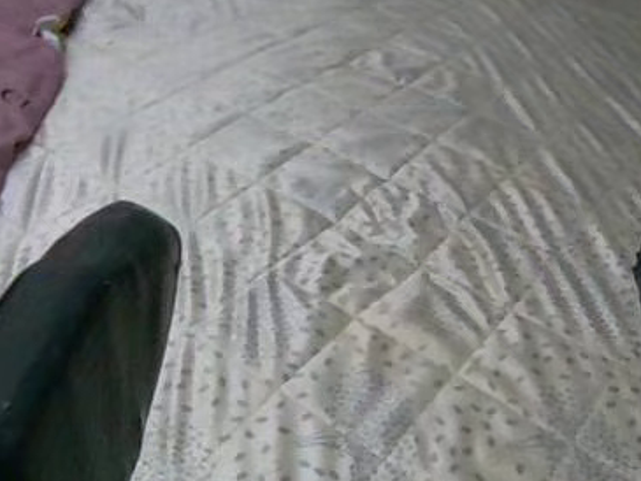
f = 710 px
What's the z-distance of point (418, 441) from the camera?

~50.9 cm

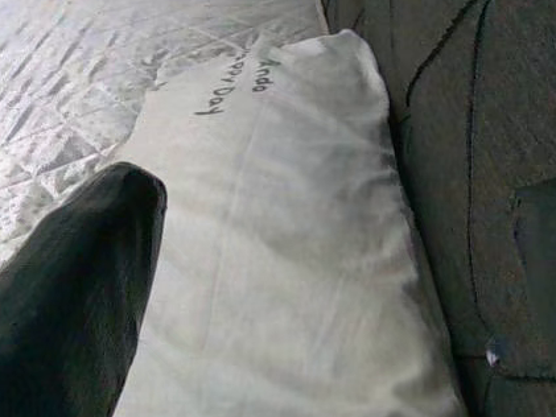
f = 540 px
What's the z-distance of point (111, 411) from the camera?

~8.7 cm

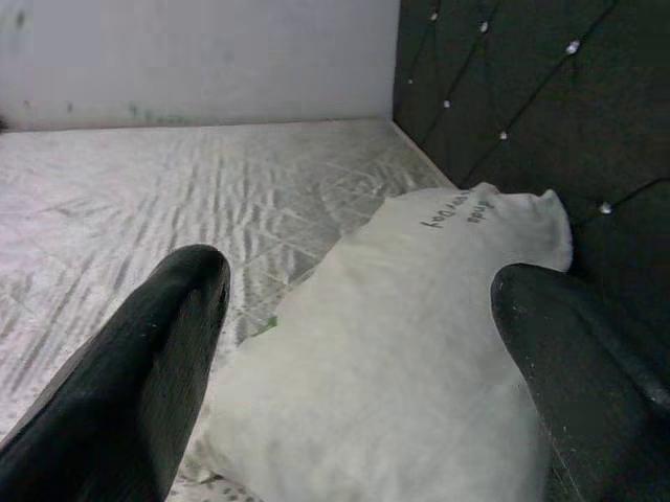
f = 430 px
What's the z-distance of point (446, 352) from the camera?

~38.8 cm

